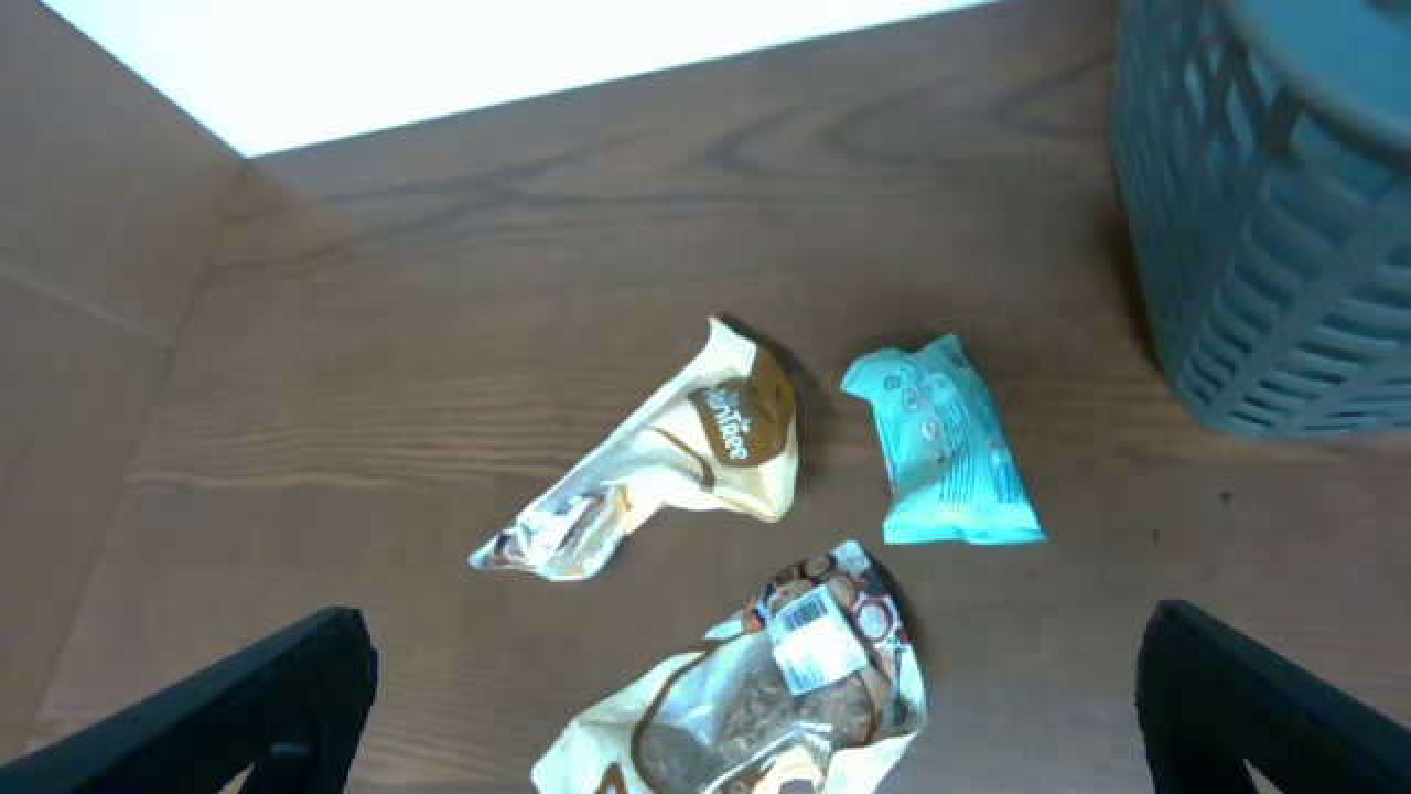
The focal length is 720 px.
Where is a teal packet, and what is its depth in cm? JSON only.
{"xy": [957, 488], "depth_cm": 35.7}
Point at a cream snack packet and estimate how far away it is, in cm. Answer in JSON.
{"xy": [697, 453], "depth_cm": 39.8}
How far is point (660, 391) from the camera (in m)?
0.468
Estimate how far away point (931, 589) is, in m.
0.380
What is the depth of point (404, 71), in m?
0.617
